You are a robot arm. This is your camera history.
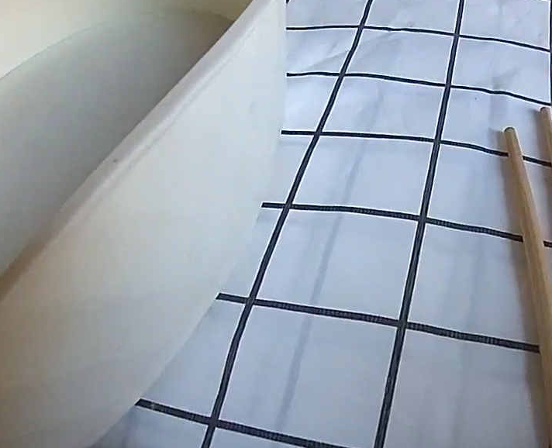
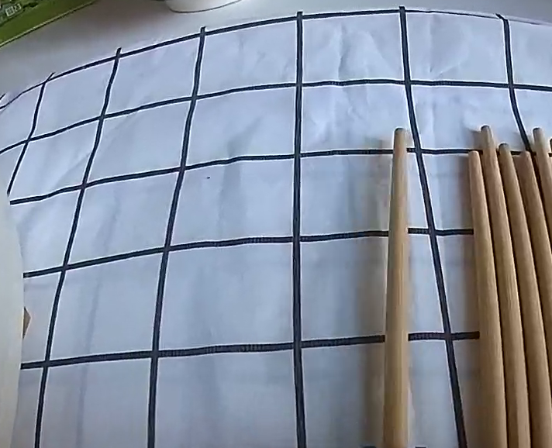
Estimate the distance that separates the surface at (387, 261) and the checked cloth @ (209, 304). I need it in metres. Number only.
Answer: 0.059
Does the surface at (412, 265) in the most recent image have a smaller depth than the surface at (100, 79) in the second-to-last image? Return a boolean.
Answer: true
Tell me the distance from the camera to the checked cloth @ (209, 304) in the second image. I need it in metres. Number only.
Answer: 0.153
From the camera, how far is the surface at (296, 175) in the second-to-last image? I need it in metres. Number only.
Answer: 0.175
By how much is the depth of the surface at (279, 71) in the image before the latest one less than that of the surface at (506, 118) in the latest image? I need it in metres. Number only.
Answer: 0.055
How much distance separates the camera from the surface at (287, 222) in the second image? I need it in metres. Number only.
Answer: 0.167
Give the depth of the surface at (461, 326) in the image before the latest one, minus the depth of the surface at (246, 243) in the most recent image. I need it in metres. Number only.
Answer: -0.040
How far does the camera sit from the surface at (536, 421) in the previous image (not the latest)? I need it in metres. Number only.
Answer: 0.102
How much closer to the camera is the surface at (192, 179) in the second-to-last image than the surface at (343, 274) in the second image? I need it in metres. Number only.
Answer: 0.056
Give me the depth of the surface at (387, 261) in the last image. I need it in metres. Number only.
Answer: 0.149
